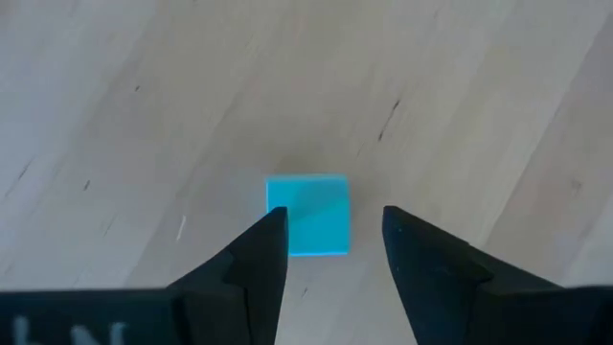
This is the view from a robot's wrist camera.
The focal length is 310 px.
Find the distance between the small teal block at 307,215 and the camera. (Unit: millimetres)
122
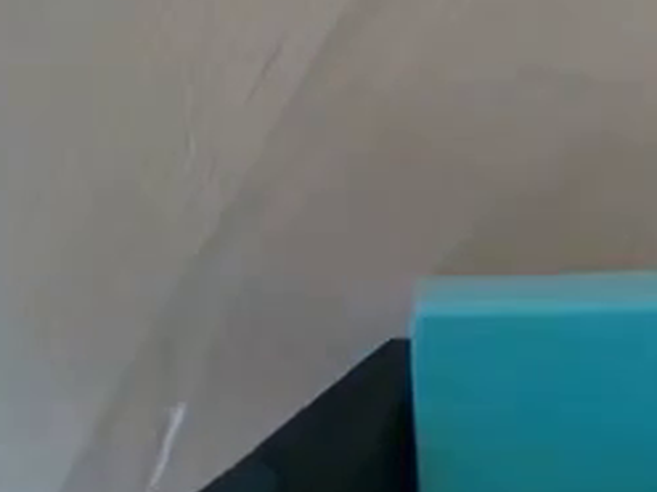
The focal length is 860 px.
Find the distance between the teal block at 573,437 and the camera. (Unit: millimetres)
79
